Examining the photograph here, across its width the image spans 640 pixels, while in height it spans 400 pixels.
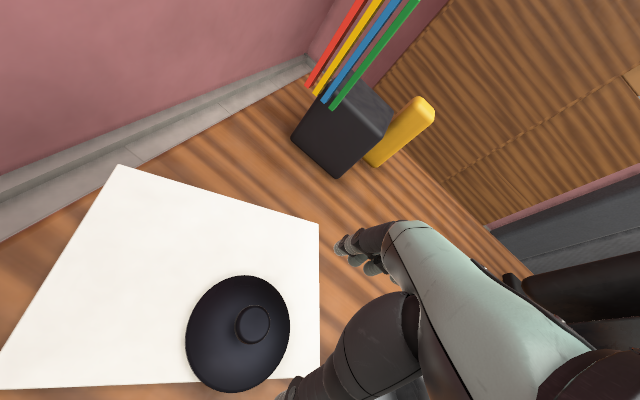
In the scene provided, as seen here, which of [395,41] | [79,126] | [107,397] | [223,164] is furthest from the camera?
[395,41]

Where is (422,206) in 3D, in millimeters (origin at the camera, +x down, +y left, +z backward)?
(17, -276, -649)

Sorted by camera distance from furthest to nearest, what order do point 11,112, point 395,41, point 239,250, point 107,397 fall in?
point 395,41 > point 11,112 > point 239,250 > point 107,397

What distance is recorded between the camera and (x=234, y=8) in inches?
42.81

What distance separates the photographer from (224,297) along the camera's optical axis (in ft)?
0.874

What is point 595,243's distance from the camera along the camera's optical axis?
220.5 centimetres

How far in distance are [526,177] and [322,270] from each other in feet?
6.277

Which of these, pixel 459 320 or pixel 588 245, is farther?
pixel 588 245

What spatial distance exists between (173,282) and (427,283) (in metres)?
0.263

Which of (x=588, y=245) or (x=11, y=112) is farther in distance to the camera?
(x=588, y=245)

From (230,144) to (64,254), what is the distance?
0.239m

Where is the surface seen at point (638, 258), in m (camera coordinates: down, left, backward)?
(0.100, -0.544, -0.412)

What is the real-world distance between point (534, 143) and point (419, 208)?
4.728 ft

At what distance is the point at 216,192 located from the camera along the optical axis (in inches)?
13.29

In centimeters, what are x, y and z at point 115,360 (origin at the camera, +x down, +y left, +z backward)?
(13.7, 17.4, -20.6)

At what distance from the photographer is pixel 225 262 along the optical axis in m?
0.294

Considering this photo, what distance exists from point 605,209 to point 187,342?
3.071m

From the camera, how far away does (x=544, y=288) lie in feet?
1.644

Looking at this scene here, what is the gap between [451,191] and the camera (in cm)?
190.9

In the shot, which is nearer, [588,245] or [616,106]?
[616,106]

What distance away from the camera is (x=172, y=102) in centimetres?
119.4

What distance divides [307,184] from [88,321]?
1.066 feet

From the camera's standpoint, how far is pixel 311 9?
1769mm
